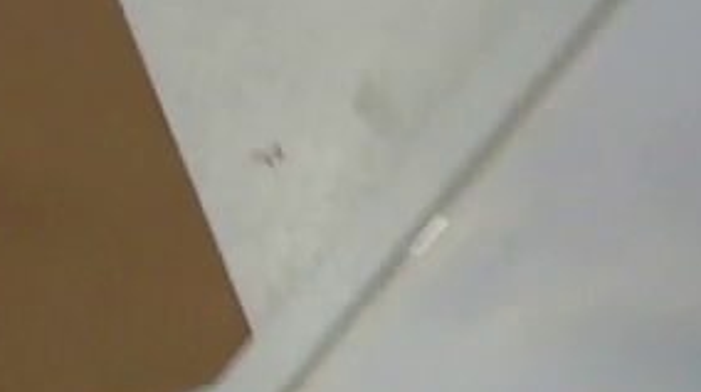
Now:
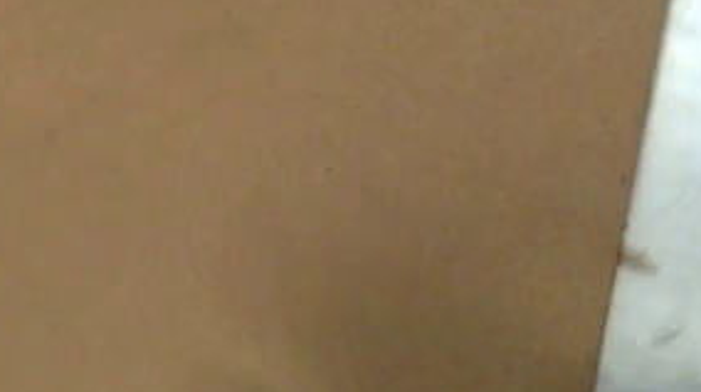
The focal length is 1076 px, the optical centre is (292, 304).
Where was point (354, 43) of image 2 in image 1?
out of view
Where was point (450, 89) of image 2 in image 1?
[6, 268]
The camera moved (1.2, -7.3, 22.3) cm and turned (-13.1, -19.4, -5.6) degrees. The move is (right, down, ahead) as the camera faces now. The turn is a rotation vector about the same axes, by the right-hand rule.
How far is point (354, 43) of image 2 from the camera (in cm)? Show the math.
Same point in image 1: out of view, so can't triangulate
Depth ≈ 16.5 cm
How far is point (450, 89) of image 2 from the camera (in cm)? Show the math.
Same point in image 1: (6, 268)
Lens distortion: small
Corrected for the turn = (6, 268) rotated by (13.1, 19.4, 5.6) degrees = (392, 8)
Parallax in y = 8 - 89 = -81 px
Pixels from centre = 8 - 304 = -296 px
Depth = (focal length * move down - pixels from centre * move ahead) / parallax = (1076 * (-7.3) - (-296) * 22.3) / (-81) = (-7854.8 - (-6600.8)) / (-81) = -1254 / (-81) = 15.5 cm
